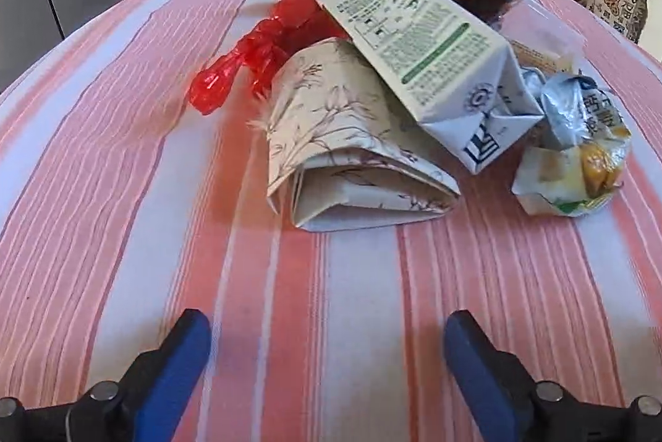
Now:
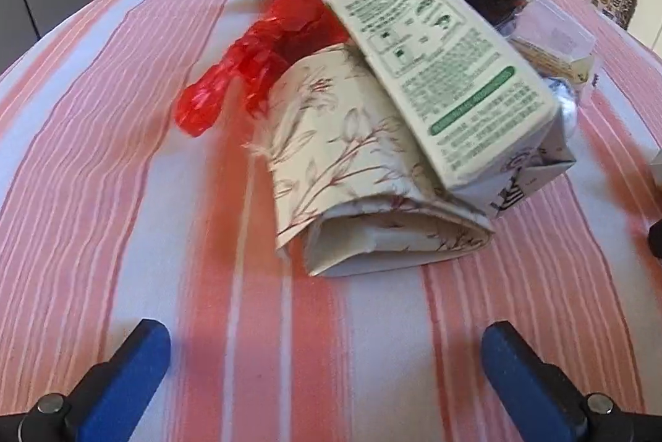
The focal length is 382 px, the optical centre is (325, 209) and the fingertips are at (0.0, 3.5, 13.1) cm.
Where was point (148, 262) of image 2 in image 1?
[159, 218]
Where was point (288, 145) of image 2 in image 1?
[282, 118]
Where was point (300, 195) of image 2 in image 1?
[287, 153]
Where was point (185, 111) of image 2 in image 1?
[196, 90]
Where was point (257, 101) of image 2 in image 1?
[261, 87]
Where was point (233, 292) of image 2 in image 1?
[229, 244]
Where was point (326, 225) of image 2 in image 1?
[306, 176]
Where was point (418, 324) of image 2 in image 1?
[390, 287]
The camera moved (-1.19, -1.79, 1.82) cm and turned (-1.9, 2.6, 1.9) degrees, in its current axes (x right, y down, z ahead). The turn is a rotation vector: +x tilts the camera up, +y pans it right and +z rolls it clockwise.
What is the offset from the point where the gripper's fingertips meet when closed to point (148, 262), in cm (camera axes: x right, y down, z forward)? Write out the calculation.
Same point in image 1: (159, 218)
Lens distortion: large, but it has little effect on this depth
With the camera's turn undone = (159, 218) rotated by (1.9, -2.6, -1.9) degrees = (138, 211)
Parallax in y = 211 - 262 = -51 px
Pixels from centre = 211 - 209 = 2 px
Depth = (focal length · move down - pixels from centre · move ahead) / parallax = (382 · (-1.79) - 2 · 1.82) / (-51) = (-683.78 - 3.64) / (-51) = -687.42 / (-51) = 13.5 cm
Right of the camera ≈ -6.8 cm
Down from the camera ≈ 2.0 cm
Offset = (right, down, depth) - fingertips = (-6.8, 2.0, 13.5) - (0.0, 3.5, 13.1) = (-6.8, -1.5, 0.4) cm
Between the fingers? no
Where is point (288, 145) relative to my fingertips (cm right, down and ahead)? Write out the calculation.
Same point in image 1: (282, 118)
Lens distortion: small
With the camera's turn undone = (282, 118) rotated by (1.9, -2.6, -1.9) degrees = (261, 106)
Parallax in y = 106 - 145 = -39 px
Pixels from centre = 106 - 209 = -103 px
Depth = (focal length · move down - pixels from centre · move ahead) / parallax = (382 · (-1.79) - (-103) · 1.82) / (-39) = (-683.78 - (-187.46)) / (-39) = -496.32 / (-39) = 12.7 cm
Right of the camera = (x - centre x) · depth / focal length = (288 - 325) · 12.7 / 382 = -1.2 cm
Down from the camera = (y - centre y) · depth / focal length = (145 - 209) · 12.7 / 382 = -2.1 cm
Offset = (right, down, depth) - fingertips = (-1.2, -2.1, 12.7) - (0.0, 3.5, 13.1) = (-1.2, -5.6, -0.4) cm
Between the fingers? no
